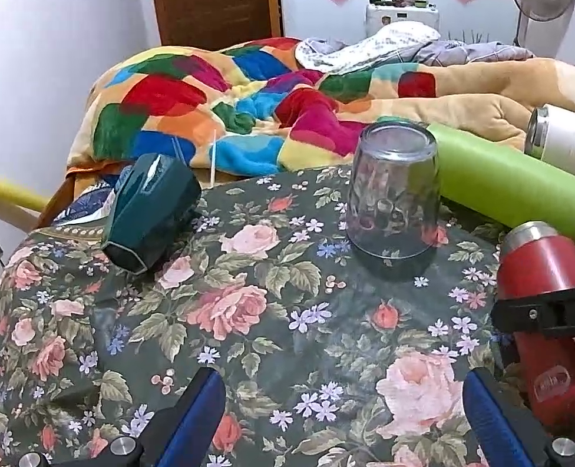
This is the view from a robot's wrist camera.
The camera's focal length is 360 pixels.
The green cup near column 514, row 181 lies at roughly 23.9 cm from the camera.
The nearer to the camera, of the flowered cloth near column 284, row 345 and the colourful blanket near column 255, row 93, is the flowered cloth.
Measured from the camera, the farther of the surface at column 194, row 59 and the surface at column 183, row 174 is the surface at column 194, row 59.
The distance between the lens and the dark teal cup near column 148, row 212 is 28.0 cm.
